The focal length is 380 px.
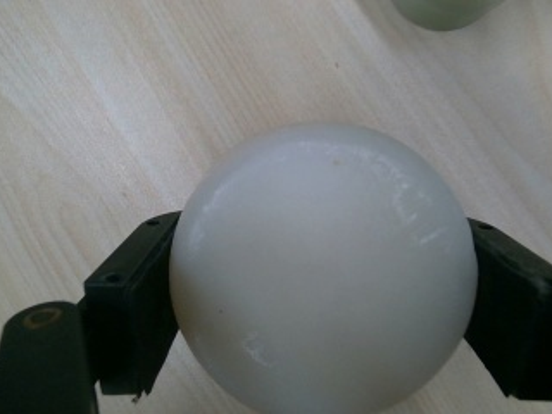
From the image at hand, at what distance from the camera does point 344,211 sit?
70 millimetres

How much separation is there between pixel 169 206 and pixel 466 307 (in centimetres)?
10.7

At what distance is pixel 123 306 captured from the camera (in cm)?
6.6

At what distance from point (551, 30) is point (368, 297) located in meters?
0.131

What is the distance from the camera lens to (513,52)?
135 mm

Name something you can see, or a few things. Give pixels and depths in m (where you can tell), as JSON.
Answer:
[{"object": "wood-grain table", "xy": [40, 130], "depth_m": 0.143}, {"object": "tray", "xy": [442, 9]}, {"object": "smooth white ball", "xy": [323, 273], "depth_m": 0.071}]

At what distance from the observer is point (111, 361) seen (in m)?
0.069

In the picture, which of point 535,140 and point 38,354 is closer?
point 38,354

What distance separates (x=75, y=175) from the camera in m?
0.144

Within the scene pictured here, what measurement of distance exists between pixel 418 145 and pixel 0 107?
160 millimetres

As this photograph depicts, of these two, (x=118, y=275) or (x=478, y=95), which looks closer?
(x=118, y=275)

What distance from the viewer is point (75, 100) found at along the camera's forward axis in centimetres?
14.2

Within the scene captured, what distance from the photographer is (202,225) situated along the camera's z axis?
7.4 cm

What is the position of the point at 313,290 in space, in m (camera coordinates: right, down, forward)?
(0.007, 0.016, 0.071)

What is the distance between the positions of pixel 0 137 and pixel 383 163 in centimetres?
14.8

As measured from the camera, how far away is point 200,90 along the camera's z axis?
140 millimetres

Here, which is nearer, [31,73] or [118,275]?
[118,275]

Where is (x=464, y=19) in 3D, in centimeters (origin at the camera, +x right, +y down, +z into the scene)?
(6.5, -6.4, 12.7)
